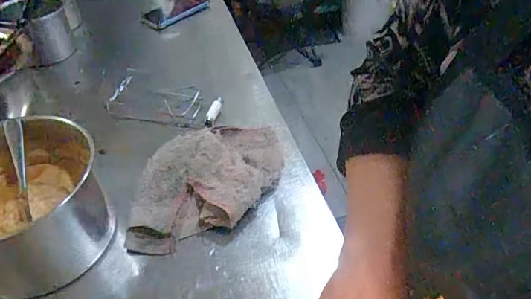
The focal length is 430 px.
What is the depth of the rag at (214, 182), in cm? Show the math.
Edge pixels: (130, 213), (284, 148)
Real span ≈ 22.9 cm
Span in the image = √((284 - 130)² + (213 - 148)²) = 167 px
Distance = focal length × real span / span in the image = 430 × 22.9 / 167 = 59.0 cm
